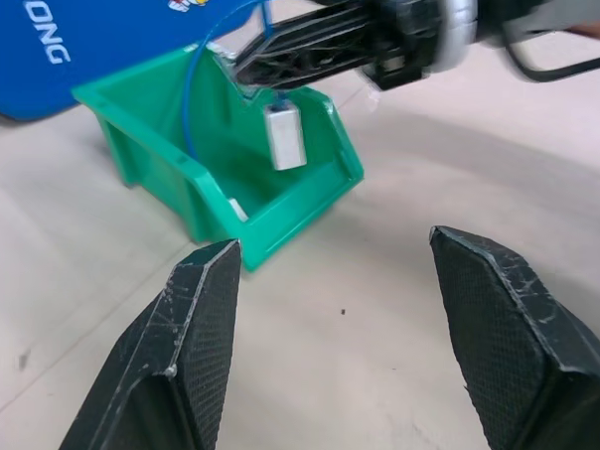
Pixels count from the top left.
[INFO] the white coupler seen at 283,137 distance from lens: 23 centimetres.
[INFO] which nearer pixel 101,169 or pixel 191,207: Pixel 191,207.
[INFO] farther of pixel 343,434 and pixel 110,191: Pixel 110,191.
[INFO] pixel 354,346 range from camera: 23 centimetres.
[INFO] pixel 156,214 z distance from camera: 30 centimetres.
[INFO] pixel 121,242 distance from viewpoint: 28 centimetres.
[INFO] the white coupler seen at 283,137 → pixel 121,242 length: 14 centimetres.
